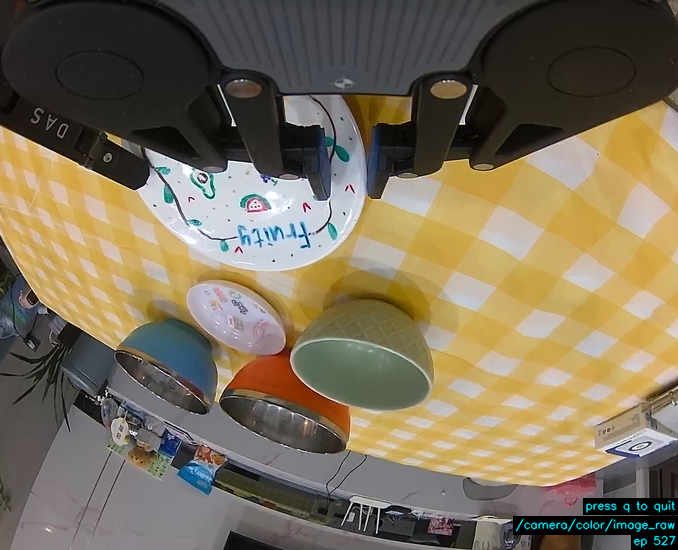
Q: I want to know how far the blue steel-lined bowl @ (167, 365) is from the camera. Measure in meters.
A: 0.291
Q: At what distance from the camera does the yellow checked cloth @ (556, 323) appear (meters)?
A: 0.202
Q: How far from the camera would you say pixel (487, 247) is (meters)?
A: 0.179
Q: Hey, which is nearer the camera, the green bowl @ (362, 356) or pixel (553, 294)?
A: pixel (553, 294)
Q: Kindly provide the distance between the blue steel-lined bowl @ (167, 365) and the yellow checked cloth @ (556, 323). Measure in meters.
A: 0.323
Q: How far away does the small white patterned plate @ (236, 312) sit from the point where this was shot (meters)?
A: 0.292
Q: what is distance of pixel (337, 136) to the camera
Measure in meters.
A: 0.144
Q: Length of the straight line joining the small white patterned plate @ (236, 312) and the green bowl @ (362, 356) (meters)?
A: 0.115
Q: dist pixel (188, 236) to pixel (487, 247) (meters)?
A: 0.180
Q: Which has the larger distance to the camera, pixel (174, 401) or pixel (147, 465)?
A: pixel (147, 465)
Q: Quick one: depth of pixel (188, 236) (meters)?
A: 0.209
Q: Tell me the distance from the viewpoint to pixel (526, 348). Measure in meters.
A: 0.228
